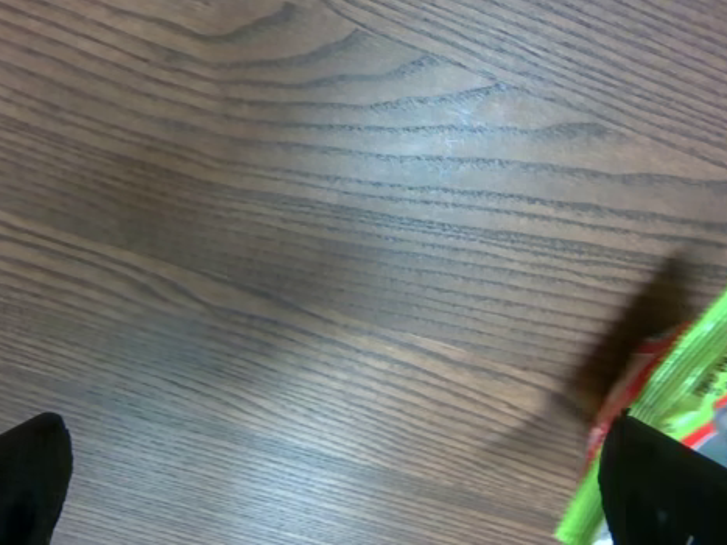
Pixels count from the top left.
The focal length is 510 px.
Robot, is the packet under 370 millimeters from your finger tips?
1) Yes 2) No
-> 1
